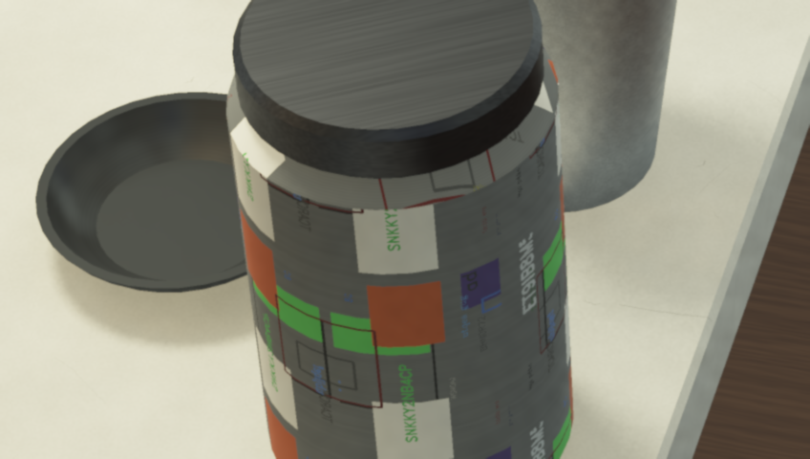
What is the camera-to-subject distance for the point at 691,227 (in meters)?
0.98

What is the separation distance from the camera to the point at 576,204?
982 millimetres

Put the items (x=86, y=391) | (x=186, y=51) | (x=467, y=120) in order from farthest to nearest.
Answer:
(x=186, y=51) > (x=86, y=391) > (x=467, y=120)

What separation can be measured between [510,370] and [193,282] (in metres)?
0.12

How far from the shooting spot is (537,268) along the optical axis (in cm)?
85.7

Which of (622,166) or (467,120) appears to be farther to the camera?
(622,166)

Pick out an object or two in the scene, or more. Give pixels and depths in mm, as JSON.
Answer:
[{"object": "bowl", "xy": [148, 195], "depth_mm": 995}]

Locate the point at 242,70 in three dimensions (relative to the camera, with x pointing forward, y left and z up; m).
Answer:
(0.831, 0.038, 0.037)

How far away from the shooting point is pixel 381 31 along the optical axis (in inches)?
32.94

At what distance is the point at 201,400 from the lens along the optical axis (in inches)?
37.06

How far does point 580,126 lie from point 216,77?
0.420 ft

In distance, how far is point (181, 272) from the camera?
0.97m

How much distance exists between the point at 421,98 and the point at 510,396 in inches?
3.65

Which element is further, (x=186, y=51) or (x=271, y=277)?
(x=186, y=51)

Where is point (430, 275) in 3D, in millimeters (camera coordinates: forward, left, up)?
(837, -6, -11)

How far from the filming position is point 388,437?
87.4 cm

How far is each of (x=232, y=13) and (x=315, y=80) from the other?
0.23m

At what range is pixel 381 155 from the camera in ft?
2.67
